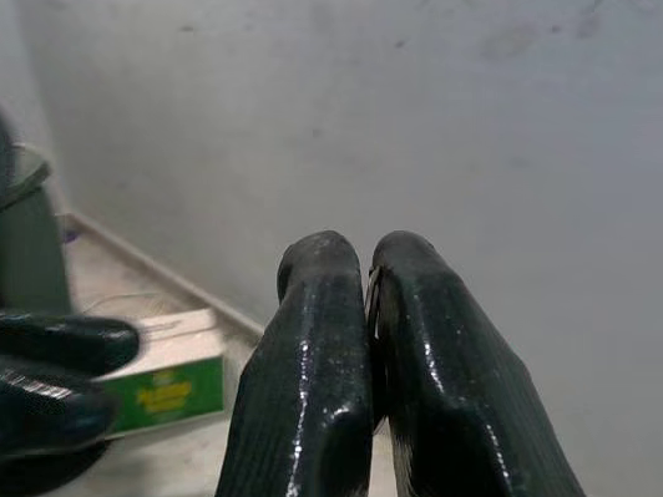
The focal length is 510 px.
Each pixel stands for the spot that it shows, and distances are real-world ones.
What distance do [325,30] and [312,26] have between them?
0.031m

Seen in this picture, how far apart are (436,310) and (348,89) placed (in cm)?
85.0

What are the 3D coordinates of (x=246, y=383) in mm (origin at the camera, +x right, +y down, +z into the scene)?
(-11, 17, 63)

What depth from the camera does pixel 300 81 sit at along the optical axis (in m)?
0.928

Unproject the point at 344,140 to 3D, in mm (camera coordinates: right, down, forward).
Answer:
(24, -195, 906)

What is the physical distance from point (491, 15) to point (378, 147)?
0.284m

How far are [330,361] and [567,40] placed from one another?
2.205 feet

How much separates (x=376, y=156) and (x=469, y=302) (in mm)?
820

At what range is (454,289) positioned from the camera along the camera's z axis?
0.071 m

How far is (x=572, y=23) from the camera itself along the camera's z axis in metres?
0.592

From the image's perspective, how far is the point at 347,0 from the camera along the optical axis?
2.672ft

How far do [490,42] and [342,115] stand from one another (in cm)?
29.9

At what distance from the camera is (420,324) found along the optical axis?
0.209 feet

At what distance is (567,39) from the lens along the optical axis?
603 millimetres

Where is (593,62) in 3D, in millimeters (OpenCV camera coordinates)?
(317, -224, 591)

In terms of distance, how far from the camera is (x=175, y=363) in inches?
42.50

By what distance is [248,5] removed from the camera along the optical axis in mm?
949

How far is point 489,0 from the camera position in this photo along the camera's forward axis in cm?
65.3
